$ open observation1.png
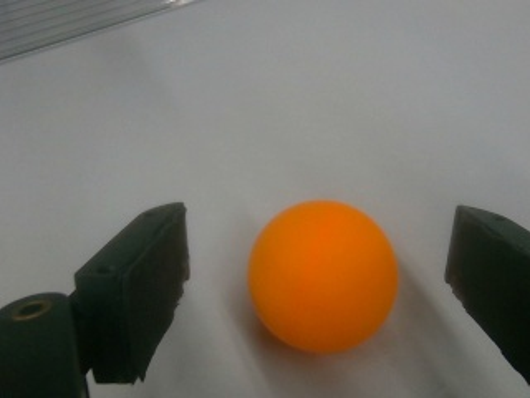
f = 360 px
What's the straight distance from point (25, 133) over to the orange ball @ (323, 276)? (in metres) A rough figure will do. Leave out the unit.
0.15
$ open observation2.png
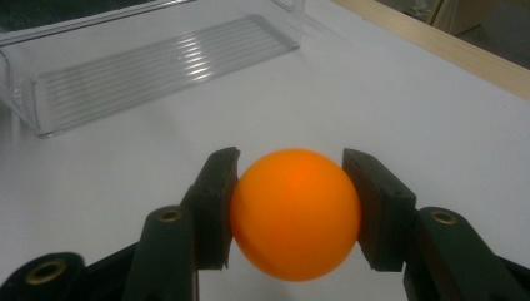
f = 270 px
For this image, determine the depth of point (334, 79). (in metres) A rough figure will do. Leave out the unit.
0.25
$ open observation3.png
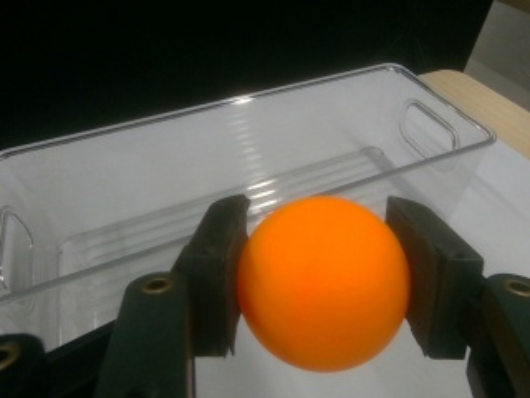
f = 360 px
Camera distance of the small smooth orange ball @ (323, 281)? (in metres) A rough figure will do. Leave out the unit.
0.07
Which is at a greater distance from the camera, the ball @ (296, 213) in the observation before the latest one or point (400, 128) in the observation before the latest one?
point (400, 128) in the observation before the latest one
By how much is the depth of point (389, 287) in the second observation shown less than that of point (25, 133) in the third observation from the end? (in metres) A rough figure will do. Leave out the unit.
0.03
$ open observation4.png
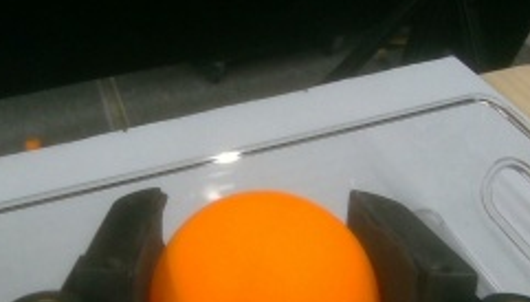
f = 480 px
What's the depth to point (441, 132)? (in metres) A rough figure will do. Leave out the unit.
0.22
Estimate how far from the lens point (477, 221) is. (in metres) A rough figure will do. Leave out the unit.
0.24
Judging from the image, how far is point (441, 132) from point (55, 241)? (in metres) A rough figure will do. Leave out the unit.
0.17
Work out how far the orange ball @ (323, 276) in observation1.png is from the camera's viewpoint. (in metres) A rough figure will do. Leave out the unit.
0.08
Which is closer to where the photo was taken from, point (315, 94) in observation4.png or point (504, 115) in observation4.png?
point (504, 115) in observation4.png
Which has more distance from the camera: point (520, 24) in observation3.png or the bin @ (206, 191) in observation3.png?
point (520, 24) in observation3.png
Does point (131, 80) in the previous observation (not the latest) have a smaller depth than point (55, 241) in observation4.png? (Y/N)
N
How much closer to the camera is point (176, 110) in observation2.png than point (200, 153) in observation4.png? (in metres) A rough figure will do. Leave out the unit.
0.06
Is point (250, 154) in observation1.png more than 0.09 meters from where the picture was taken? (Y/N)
Y
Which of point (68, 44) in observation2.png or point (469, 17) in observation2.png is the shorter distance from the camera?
point (68, 44) in observation2.png
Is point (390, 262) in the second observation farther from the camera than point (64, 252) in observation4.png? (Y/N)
N
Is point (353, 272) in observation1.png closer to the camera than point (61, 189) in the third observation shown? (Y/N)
Y
